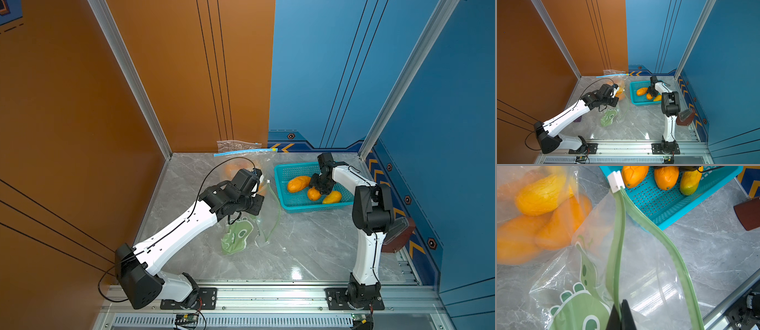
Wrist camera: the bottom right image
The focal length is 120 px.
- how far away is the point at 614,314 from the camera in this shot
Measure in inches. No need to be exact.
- ~3in
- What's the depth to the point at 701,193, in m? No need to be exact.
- ~0.30m
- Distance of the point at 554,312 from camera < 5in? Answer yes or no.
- no
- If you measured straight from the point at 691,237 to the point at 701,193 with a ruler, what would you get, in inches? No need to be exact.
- ~5in
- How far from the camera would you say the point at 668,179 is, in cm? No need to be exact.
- ~33cm
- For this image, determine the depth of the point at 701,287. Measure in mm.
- ~371mm
